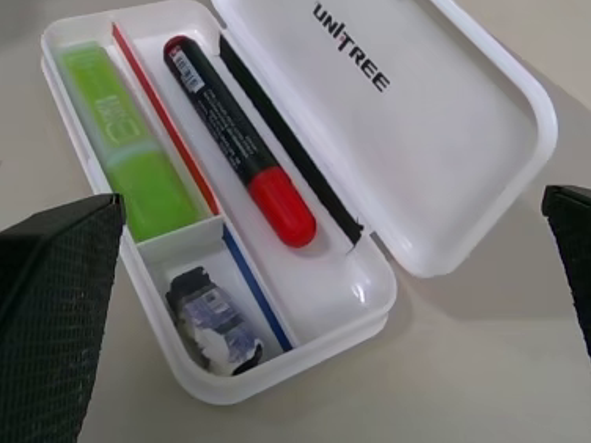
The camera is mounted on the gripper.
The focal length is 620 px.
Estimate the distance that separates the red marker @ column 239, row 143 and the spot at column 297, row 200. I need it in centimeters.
~3.7 centimetres
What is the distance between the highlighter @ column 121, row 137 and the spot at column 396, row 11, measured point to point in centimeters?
~12.6 centimetres
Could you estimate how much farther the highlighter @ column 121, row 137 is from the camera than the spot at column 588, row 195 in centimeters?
~17.1 centimetres
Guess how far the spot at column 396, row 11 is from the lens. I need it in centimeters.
~22.1 centimetres
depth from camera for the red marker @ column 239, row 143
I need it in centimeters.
~26.3 centimetres
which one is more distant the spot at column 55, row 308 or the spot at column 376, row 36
the spot at column 376, row 36
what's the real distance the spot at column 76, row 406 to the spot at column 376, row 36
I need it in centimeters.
~18.8 centimetres
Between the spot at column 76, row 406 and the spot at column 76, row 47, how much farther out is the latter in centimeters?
~21.2 centimetres
